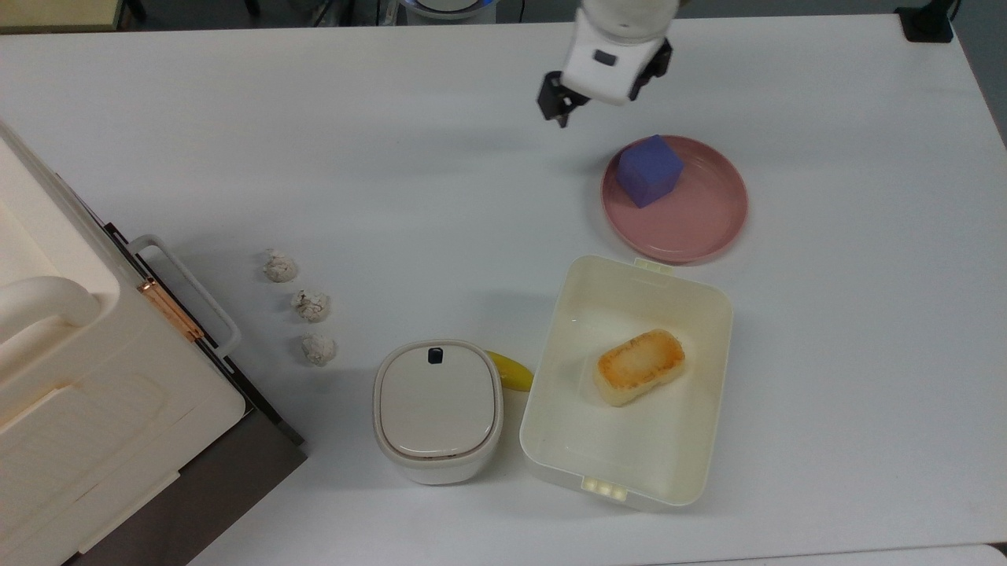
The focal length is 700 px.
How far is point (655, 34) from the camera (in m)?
0.63
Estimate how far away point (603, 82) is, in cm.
64.1
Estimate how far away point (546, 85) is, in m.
0.76
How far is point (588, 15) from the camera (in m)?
0.63
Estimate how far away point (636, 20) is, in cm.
60.7
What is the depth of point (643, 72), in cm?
80.5
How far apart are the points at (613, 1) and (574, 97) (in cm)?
19.5
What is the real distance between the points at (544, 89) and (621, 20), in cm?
16.4
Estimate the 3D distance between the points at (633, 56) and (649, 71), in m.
0.18
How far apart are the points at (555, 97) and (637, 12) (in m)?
0.17
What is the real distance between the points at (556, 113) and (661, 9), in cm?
22.3
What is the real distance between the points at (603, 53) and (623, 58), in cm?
1.9
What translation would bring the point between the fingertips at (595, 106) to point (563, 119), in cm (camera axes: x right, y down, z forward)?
-4.0, 2.2, -2.7
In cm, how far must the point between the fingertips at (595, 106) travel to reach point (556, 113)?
6.7
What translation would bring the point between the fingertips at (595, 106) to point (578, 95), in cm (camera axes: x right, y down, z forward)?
-2.7, 0.4, -6.5
